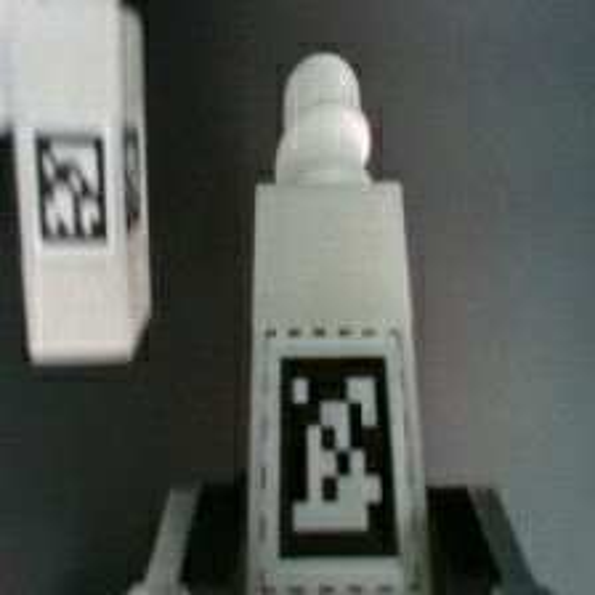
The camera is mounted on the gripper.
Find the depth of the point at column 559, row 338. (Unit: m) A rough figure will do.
0.19 metres.

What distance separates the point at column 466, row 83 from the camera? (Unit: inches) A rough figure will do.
7 inches.

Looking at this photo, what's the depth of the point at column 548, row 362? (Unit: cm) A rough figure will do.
19 centimetres.

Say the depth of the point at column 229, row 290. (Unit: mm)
166 millimetres.

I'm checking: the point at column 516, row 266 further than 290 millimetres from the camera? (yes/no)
No.

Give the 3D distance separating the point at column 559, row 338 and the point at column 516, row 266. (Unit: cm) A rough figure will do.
3 centimetres.

